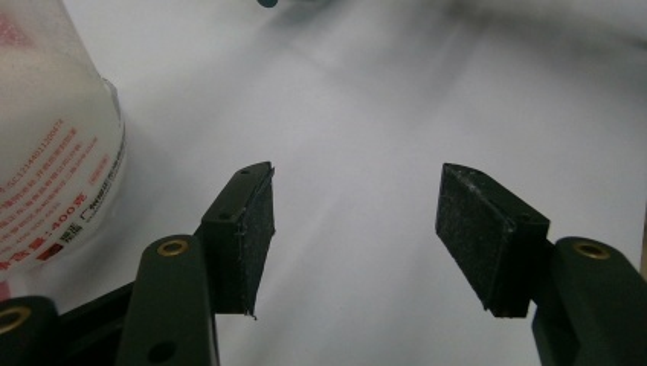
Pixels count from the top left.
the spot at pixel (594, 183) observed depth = 22.0 cm.
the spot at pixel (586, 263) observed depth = 6.4 cm.
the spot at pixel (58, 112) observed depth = 10.6 cm.
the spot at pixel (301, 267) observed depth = 16.9 cm.
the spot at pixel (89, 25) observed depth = 20.8 cm.
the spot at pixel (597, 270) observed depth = 6.2 cm.
